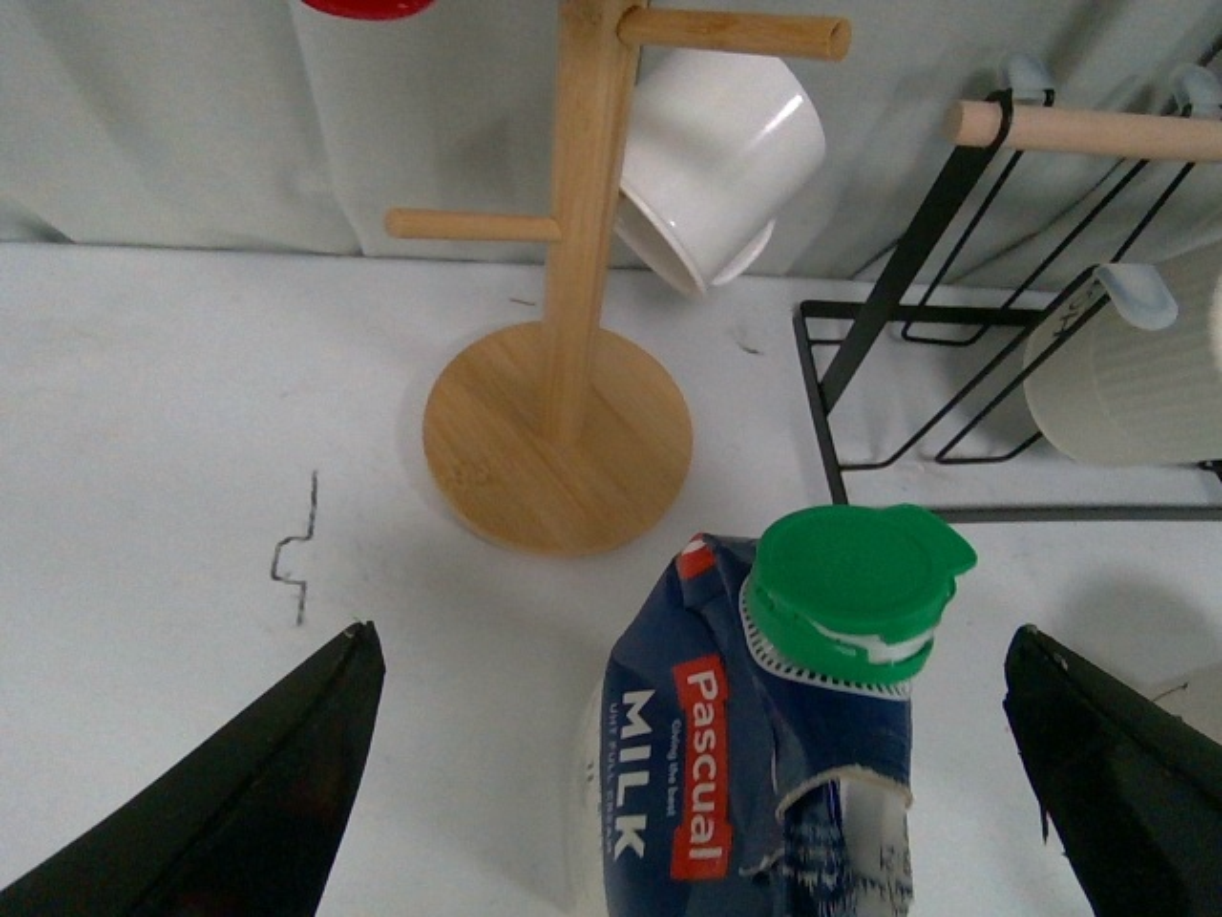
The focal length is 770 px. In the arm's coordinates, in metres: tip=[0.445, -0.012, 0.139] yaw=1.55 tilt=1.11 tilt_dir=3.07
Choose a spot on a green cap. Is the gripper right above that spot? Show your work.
Green cap: at (856, 583)
Going straight down, the gripper lands at: (589, 786)
Gap right in the picture ≈ 0.030 m
Gap up in the picture ≈ 0.012 m
Picture right, in the arm's axes = (cos(yaw), sin(yaw)) = (cos(1.55), sin(1.55)) = (0.021, 1.000)
Picture up, in the arm's axes = (-sin(yaw), cos(yaw)) = (-1.000, 0.021)
Move = gap right × picture right + gap up × picture up = 0.030 × (0.021, 1.000) + 0.012 × (-1.000, 0.021) = (-0.011, 0.030) m
Goal = tip + move = (0.445, -0.012) + (-0.011, 0.030) = (0.434, 0.018) m
Distance to move = √((-0.011)² + 0.030²) = 0.032 m
Lined up (within 0.02 m)? 0.032 ≥ 0.02, so no
